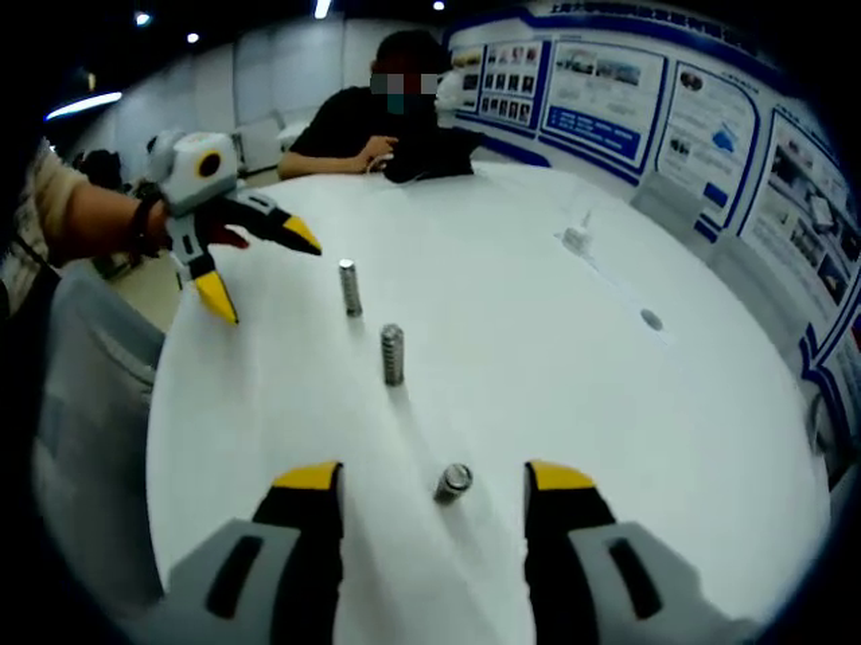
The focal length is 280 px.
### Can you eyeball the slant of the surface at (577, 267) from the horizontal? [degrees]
0 degrees.

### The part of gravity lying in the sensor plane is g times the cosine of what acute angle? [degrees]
45 degrees.

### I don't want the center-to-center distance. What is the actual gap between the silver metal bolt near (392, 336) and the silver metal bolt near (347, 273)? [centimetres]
8 centimetres.

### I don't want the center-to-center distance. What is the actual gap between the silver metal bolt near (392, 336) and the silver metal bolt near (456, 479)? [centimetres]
8 centimetres.

